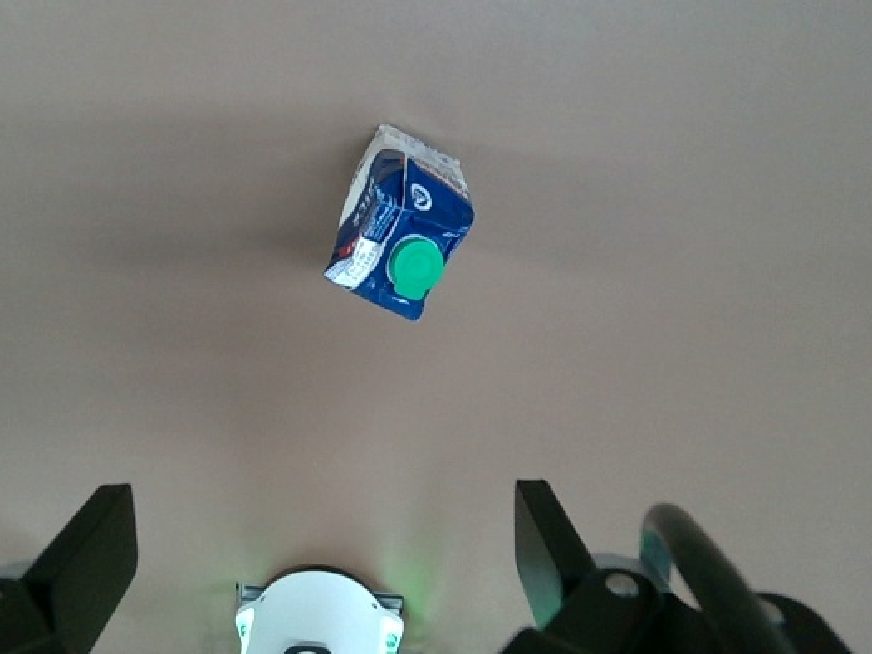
1. After going 10 cm forward, am I still short of the milk at [401, 221]?
yes
2. How far should you strafe to line up with the milk at [401, 221], in centimeters?
right 3.2 cm
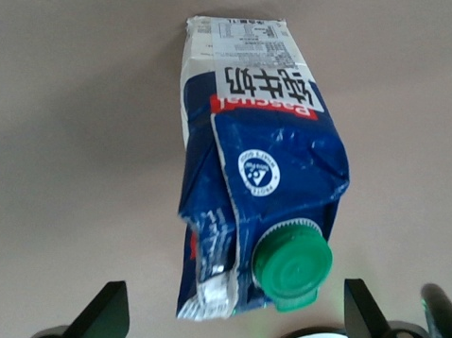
3. How far should you strafe to line up with the milk at [258, 179], in centimeters?
right 1.0 cm
